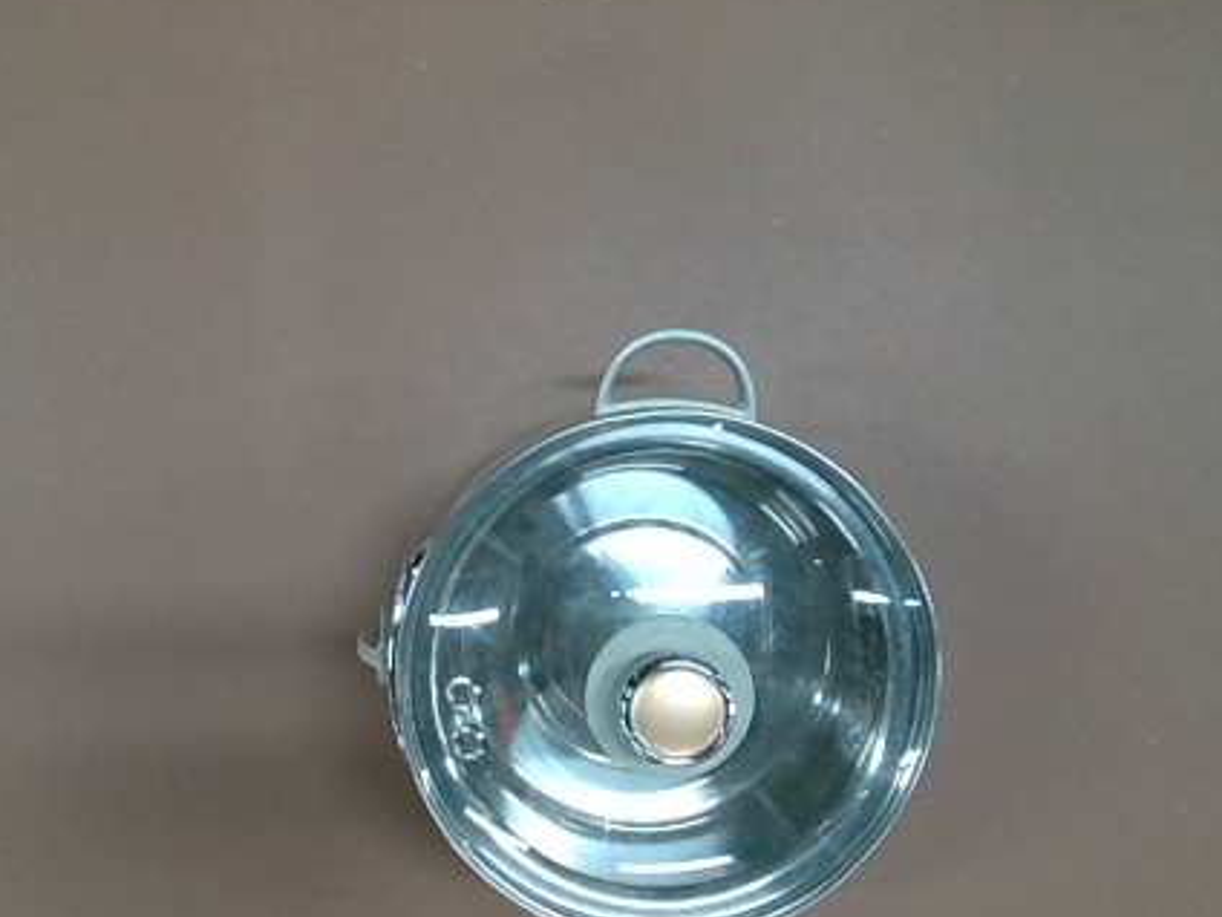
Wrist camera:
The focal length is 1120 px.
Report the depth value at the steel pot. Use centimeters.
47 centimeters, roughly.
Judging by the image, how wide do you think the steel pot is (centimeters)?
Approximately 25 centimeters.
